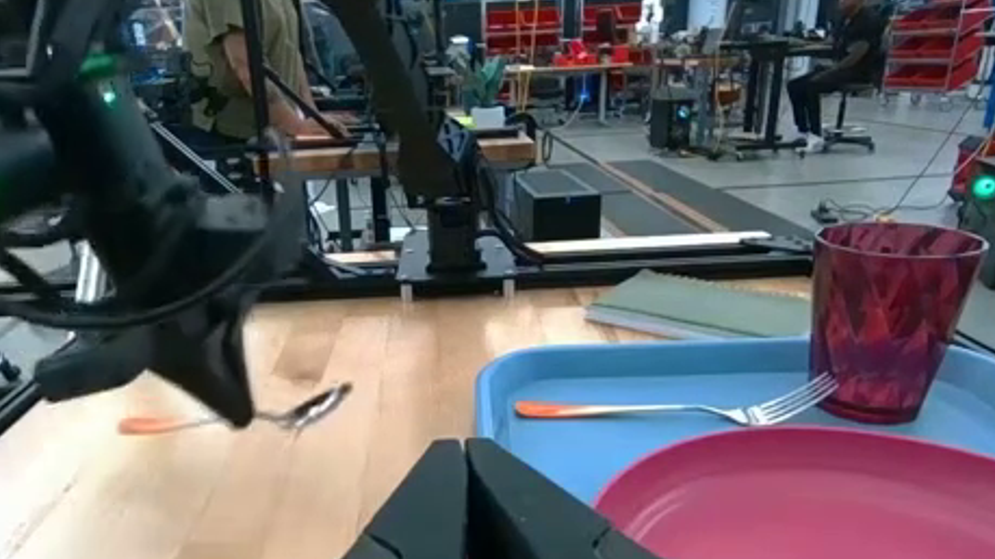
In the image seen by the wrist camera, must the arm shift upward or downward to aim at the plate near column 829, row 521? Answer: Down
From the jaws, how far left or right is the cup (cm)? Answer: Right: 28.3 cm
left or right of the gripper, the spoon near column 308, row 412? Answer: Left
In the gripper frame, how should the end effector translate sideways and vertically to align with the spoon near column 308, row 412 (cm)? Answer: Left: 8.2 cm; down: 16.3 cm
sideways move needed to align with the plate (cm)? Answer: Right: 20.2 cm
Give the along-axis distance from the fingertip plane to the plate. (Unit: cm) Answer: 20.3 cm
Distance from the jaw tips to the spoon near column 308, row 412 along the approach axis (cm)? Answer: 36.9 cm
